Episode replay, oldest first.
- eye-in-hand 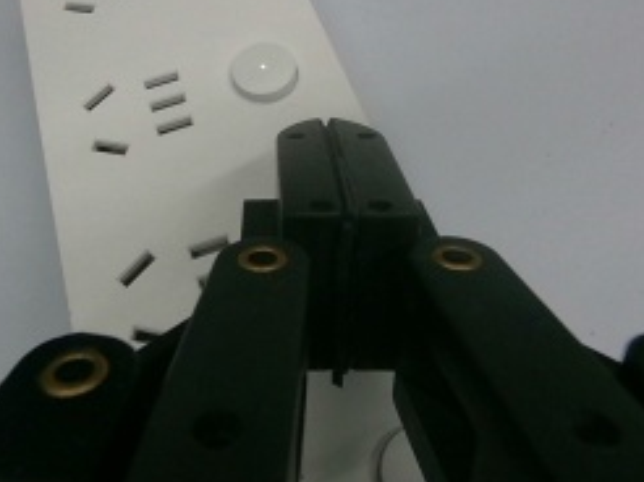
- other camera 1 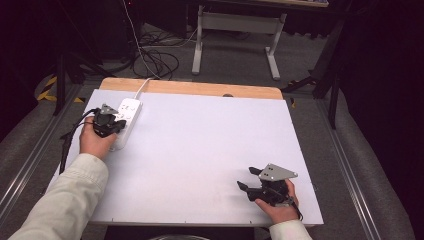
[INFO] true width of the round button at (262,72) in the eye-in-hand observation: 14 mm
